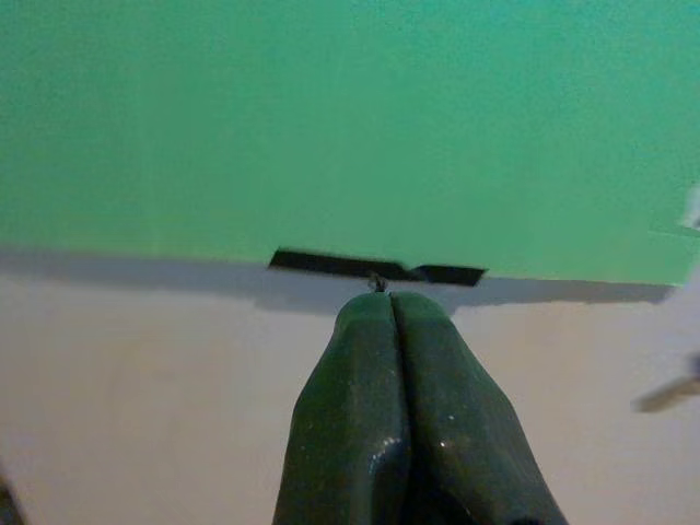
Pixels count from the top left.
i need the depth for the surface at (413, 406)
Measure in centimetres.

6.3 cm

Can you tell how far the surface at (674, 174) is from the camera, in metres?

0.333 m

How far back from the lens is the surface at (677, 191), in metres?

0.342 m

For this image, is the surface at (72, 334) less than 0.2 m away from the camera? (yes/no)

no

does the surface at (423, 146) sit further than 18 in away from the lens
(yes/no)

no

